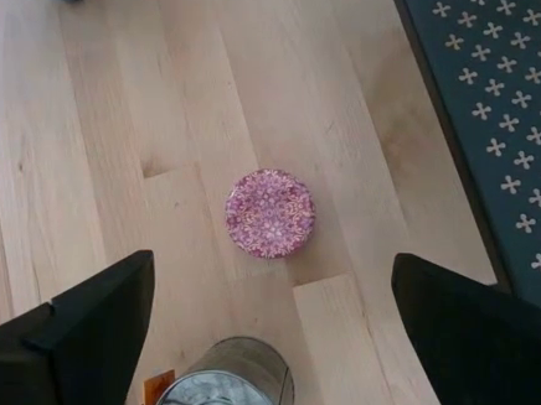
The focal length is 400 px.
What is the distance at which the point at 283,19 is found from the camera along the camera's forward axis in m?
0.33

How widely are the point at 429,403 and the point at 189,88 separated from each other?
0.30 meters

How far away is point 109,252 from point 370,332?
0.699 ft

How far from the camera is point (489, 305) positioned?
0.08m

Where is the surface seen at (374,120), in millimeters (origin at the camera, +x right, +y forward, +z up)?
(78, 313, 63)

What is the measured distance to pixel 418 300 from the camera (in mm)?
96

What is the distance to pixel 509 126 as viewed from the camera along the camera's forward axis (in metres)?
0.17

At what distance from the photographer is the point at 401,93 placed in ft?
1.03

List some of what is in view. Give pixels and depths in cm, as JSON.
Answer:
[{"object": "pink holder", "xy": [271, 213], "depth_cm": 27.4}]

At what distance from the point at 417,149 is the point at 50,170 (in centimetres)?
30.4

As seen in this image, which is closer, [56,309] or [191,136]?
[56,309]

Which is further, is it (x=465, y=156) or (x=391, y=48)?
(x=391, y=48)

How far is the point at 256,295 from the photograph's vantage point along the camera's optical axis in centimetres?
30.6

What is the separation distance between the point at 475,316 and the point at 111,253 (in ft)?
0.98

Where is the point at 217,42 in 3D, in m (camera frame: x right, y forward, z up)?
(-0.045, 0.335, 0.135)

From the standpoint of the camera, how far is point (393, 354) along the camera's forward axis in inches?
11.46

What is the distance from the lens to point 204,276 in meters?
0.31

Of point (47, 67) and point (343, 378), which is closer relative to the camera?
point (343, 378)
